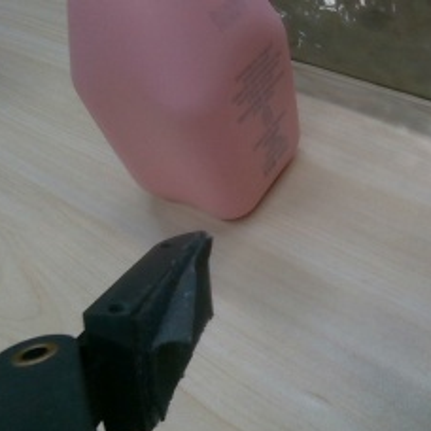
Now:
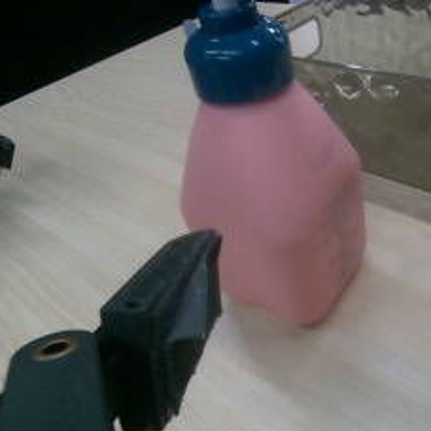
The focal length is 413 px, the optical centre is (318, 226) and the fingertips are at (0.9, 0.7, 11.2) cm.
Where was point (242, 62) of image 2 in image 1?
out of view
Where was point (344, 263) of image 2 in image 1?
[271, 151]
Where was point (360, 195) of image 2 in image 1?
[287, 71]
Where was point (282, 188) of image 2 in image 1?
[180, 45]
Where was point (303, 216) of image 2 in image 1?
[209, 82]
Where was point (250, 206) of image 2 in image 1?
[145, 70]
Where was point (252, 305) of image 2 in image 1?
[176, 203]
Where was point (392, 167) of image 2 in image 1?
[333, 58]
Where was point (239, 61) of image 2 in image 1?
out of view
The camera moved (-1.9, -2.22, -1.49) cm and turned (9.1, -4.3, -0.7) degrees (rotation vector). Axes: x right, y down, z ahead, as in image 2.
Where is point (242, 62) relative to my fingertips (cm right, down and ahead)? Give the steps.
In image 1: out of view, so can't triangulate
Depth by eye ≈ 13.5 cm
Right of the camera = (x − centre x) × depth / focal length = (242 − 318) × 13.5 / 413 = -2.5 cm
Down from the camera = (y − centre y) × depth / focal length = (62 − 226) × 13.5 / 413 = -5.4 cm
Offset = (right, down, depth) − fingertips = (-2.5, -5.4, 13.5) − (0.9, 0.7, 11.2) = (-3.4, -6.1, 2.3) cm
Would the fingertips close on that exact spot? no
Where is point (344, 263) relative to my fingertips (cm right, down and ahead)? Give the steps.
In image 1: (271, 151)
Lens distortion: small
Without the rotation = (271, 151) rotated by (-9.1, 4.3, 0.7) degrees = (303, 217)
Parallax in y = 217 − 263 = -46 px
Pixels from centre = 217 − 226 = -9 px
Depth = (focal length × move down − pixels from centre × move ahead) / parallax = (413 × (-2.22) − (-9) × (-1.49)) / (-46) = (-916.86 − 13.41) / (-46) = -930.27 / (-46) = 20.2 cm
Right of the camera = (x − centre x) × depth / focal length = (344 − 318) × 20.2 / 413 = 1.3 cm
Down from the camera = (y − centre y) × depth / focal length = (263 − 226) × 20.2 / 413 = 1.8 cm
Offset = (right, down, depth) − fingertips = (1.3, 1.8, 20.2) − (0.9, 0.7, 11.2) = (0.4, 1.1, 9.0) cm
Would the fingertips close on that exact spot? no
